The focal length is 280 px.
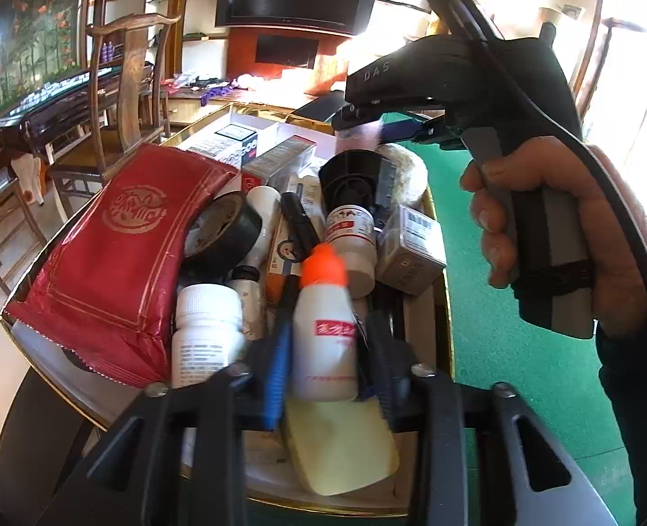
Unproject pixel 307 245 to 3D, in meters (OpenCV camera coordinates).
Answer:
(-0.009, -0.011, 0.165)

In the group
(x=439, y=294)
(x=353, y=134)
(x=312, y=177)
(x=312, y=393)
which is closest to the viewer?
(x=312, y=393)

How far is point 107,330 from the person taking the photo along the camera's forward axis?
85 millimetres

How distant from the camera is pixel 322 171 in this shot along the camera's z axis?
0.21 m

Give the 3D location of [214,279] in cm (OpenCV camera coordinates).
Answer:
(-5.8, 0.9, 14.0)

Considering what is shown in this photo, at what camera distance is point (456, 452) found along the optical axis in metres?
0.05

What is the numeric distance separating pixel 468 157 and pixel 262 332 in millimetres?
511

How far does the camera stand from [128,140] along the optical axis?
77.6cm

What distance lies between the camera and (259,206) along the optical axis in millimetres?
182

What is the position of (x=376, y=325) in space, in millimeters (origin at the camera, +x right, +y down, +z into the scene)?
(21, 25, 107)

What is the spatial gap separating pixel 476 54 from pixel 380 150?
0.14 meters

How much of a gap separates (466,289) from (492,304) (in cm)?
3.0

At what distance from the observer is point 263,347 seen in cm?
9.3

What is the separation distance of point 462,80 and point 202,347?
15.3cm

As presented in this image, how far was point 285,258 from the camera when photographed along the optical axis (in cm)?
16.8

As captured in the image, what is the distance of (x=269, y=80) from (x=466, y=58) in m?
2.41

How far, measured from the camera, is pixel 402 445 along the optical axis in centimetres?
10.9

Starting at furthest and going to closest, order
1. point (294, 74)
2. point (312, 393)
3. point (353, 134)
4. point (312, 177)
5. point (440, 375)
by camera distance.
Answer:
point (294, 74) > point (312, 177) > point (353, 134) > point (312, 393) > point (440, 375)

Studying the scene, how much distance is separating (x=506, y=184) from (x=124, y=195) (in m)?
0.19

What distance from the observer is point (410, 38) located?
78.9cm

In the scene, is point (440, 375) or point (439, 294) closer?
point (440, 375)

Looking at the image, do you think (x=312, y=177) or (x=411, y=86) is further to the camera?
(x=312, y=177)

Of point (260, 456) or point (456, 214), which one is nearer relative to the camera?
point (260, 456)
